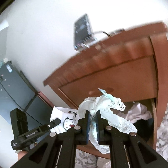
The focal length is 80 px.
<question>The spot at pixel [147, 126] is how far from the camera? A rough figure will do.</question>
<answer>Somewhere near 7 inches.</answer>
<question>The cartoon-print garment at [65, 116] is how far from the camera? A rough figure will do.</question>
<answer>Somewhere near 9 inches.</answer>
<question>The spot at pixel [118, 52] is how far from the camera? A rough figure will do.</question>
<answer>Somewhere near 6 inches.</answer>
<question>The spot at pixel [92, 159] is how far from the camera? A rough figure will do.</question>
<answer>Somewhere near 13 inches.</answer>
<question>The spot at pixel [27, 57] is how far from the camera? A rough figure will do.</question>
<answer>Somewhere near 36 inches.</answer>
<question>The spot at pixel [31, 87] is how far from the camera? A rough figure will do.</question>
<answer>Somewhere near 55 inches.</answer>
